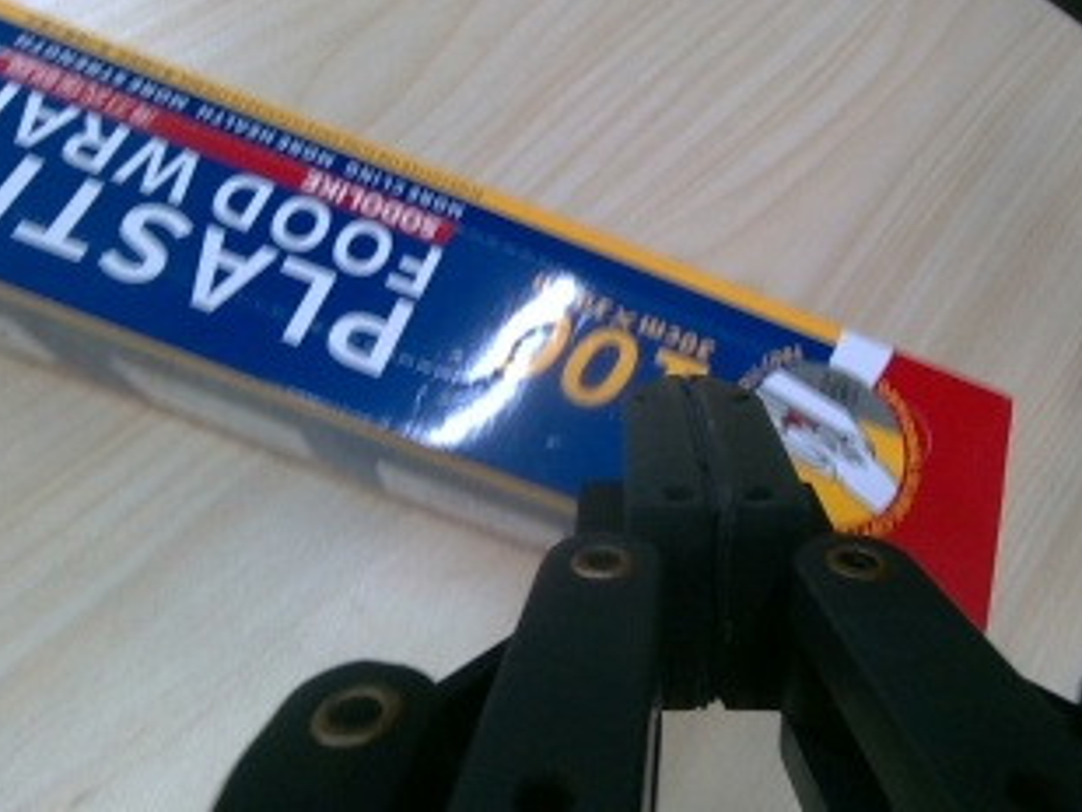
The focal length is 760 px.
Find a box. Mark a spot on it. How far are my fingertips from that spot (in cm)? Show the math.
Where the fingertips would meet: pixel (678, 442), depth ~ 11.4 cm
Box: pixel (208, 253), depth ~ 13.3 cm
Ahead = object depth - fingertip depth = 13.3 - 11.4 = 1.9 cm
Right of the fingertips ~ -8.1 cm
Down from the fingertips ~ -3.2 cm
Straight-line distance = sqrt(ahead**2 + right**2 + down**2) = sqrt(1.9**2 + (-8.1)**2 + (-3.2)**2) = 8.9 cm
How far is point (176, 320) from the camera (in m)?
0.128
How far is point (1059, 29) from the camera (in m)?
0.277
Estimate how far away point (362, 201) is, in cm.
14.1
